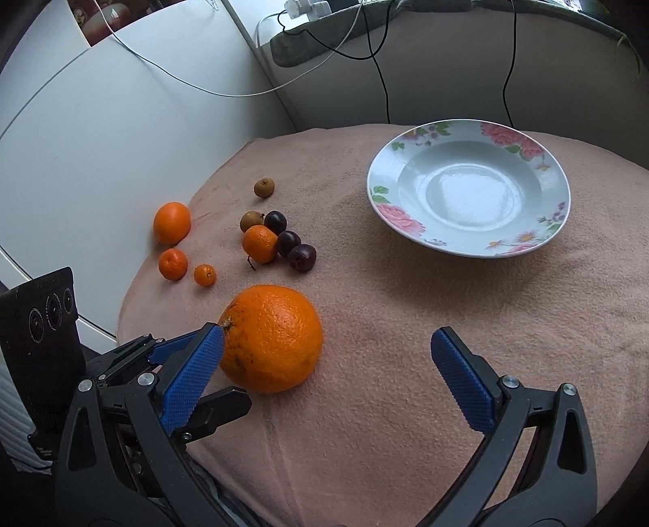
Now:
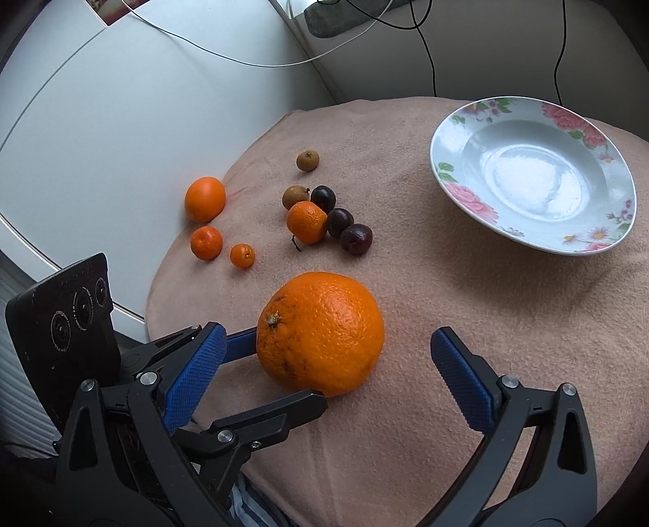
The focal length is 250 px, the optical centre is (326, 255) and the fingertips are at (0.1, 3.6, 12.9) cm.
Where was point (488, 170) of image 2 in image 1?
[422, 190]
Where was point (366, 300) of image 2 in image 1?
[303, 306]
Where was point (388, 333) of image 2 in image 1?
[328, 336]
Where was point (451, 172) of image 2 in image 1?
[385, 194]
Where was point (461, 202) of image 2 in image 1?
[389, 220]
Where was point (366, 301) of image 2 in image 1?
[303, 307]
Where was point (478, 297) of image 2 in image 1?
[408, 303]
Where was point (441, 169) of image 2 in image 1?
[375, 192]
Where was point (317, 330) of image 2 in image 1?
[261, 330]
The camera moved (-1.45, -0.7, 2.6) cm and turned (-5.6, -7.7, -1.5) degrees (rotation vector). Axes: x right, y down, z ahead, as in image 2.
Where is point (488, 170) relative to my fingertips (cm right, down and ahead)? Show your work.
Match in image 1: (422, 190)
Lens distortion: too large to triangulate
Depth ≈ 16.2 cm
Right of the camera ≈ 13.0 cm
Down from the camera ≈ -6.9 cm
From the fingertips = (right, down, depth) - fingertips = (13.0, -6.9, 16.2) - (0.1, 3.6, 12.9) = (12.9, -10.5, 3.3) cm
Between the fingers? no
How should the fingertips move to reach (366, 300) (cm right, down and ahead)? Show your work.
Match in image 1: (303, 306)
Lens distortion: small
Without the rotation = (303, 306) rotated by (5.6, 7.7, 1.5) degrees = (336, 281)
Disparity in x = 336 - 366 = -30 px
Pixels from centre = 336 - 326 = 10 px
Depth = (focal length · move right - pixels from centre · move ahead) / disparity = (250 · (-1.45) - 10 · 2.6) / (-30) = (-362.5 - 26) / (-30) = -388.5 / (-30) = 12.9 cm
Right of the camera = (x - centre x) · depth / focal length = (366 - 326) · 12.9 / 250 = 2.1 cm
Down from the camera = (y - centre y) · depth / focal length = (300 - 255) · 12.9 / 250 = 2.3 cm
From the fingertips = (right, down, depth) - fingertips = (2.1, 2.3, 12.9) - (0.1, 3.6, 12.9) = (2.0, -1.3, 0.0) cm
Between the fingers? maybe
